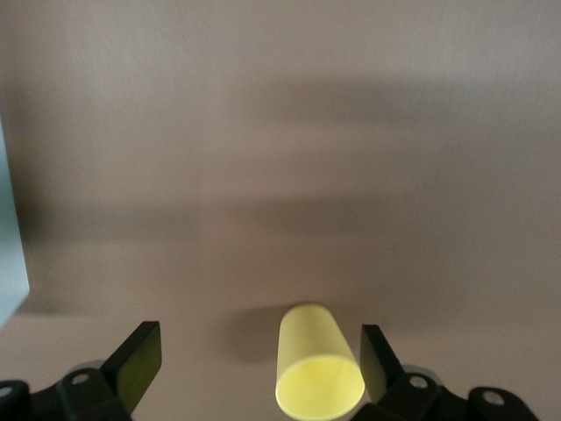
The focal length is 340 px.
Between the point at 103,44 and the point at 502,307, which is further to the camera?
the point at 502,307

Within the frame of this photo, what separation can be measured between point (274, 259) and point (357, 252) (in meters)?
0.080

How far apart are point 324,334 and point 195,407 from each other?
0.675 ft

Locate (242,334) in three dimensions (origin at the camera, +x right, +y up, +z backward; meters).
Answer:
(-0.043, -0.127, -0.359)

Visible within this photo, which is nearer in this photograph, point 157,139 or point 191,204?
point 157,139

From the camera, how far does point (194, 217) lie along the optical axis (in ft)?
1.000

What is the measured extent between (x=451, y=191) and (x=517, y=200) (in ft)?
0.227

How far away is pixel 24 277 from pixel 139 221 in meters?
0.123

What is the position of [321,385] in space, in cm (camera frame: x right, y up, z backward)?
(3.6, -16.1, -31.8)

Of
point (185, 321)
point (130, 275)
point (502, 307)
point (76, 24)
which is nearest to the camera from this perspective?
point (76, 24)

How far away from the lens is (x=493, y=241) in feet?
1.109

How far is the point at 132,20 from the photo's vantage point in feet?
0.803

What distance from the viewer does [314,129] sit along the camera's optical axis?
283 mm

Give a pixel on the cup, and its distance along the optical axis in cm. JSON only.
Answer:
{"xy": [316, 368], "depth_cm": 32.9}

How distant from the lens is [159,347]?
15.1cm

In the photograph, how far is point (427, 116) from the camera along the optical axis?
0.286m

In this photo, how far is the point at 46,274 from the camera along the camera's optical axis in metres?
0.315

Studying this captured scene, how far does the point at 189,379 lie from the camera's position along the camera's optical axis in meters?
0.377
